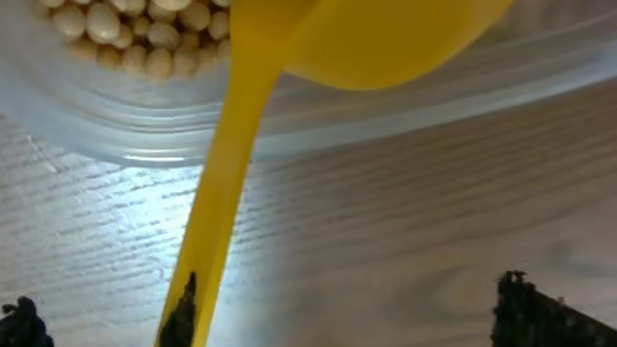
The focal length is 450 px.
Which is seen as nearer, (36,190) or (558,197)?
(36,190)

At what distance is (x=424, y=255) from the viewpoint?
220 mm

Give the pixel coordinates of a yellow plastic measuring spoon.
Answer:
(375,11)

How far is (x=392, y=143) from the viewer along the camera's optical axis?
185 mm

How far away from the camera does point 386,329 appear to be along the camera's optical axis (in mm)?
241

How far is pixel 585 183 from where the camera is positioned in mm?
220

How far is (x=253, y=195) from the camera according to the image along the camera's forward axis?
0.181m

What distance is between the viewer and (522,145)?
0.658 feet

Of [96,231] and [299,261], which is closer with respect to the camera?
[96,231]

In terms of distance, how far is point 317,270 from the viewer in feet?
0.687

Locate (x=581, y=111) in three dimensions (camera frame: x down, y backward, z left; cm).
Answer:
(-2.6, -19.9, -11.3)

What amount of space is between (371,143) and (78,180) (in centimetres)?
11.4

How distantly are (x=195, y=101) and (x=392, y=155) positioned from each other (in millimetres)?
113

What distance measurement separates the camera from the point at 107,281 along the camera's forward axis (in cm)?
18.5

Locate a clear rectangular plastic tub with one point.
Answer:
(97, 122)

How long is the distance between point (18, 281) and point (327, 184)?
0.443 ft

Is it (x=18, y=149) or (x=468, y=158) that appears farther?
(x=468, y=158)

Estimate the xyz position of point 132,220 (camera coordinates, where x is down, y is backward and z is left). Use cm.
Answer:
(1.9, -17.4, 7.1)

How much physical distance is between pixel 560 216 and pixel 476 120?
0.077 meters
